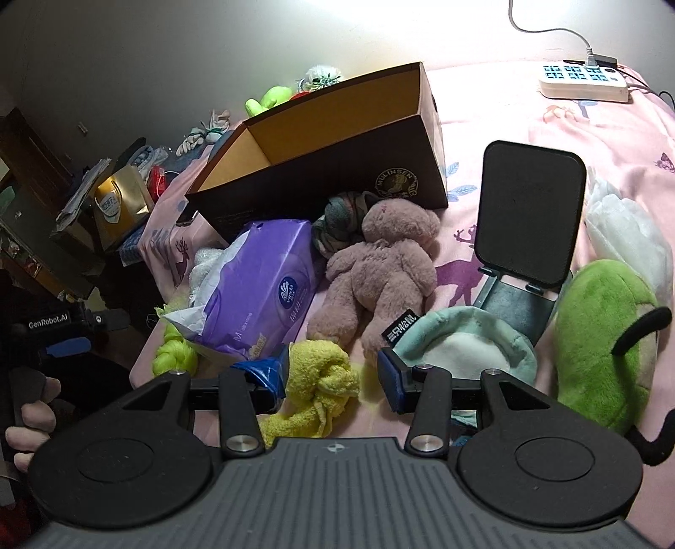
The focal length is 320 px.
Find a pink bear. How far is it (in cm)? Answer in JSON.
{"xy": [380, 270], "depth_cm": 25.4}
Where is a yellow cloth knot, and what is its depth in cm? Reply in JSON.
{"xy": [323, 382], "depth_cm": 21.1}
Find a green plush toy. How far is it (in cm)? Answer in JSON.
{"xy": [603, 342], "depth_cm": 11.4}
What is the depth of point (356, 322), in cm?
26.5
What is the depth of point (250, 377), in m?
0.090
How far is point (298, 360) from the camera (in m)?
0.216
